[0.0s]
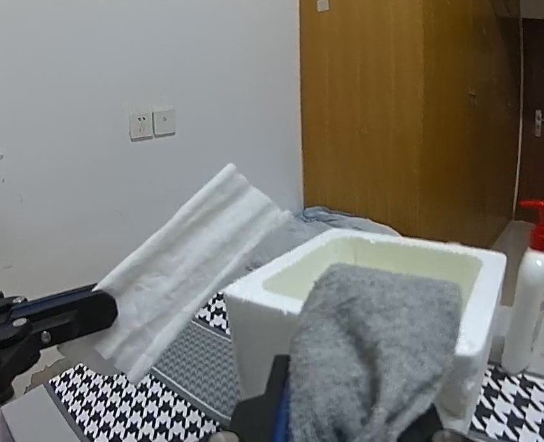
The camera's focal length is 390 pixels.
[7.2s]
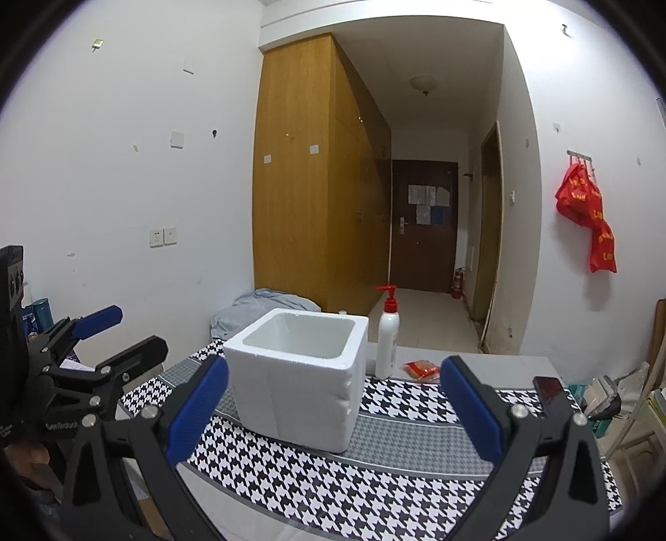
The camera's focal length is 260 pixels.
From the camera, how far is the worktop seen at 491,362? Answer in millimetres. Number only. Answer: 517
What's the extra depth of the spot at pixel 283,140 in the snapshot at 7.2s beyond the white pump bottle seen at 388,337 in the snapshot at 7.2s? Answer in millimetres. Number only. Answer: 1007
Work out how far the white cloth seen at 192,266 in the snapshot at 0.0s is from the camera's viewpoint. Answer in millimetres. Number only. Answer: 177
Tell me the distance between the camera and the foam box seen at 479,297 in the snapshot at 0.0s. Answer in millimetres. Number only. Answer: 224
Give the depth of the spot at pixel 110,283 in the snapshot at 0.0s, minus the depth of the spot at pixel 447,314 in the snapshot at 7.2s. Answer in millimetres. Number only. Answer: -2682
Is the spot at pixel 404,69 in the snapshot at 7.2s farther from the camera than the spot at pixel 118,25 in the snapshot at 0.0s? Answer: yes
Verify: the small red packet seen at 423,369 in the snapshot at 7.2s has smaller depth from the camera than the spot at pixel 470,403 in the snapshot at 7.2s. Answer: no
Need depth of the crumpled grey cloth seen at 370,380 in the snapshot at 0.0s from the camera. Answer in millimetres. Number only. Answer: 83
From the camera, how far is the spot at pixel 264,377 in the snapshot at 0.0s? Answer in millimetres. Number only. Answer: 261
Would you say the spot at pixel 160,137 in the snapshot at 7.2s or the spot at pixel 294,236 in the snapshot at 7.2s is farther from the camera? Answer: spot at pixel 294,236 in the snapshot at 7.2s
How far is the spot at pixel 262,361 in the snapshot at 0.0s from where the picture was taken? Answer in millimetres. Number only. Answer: 257
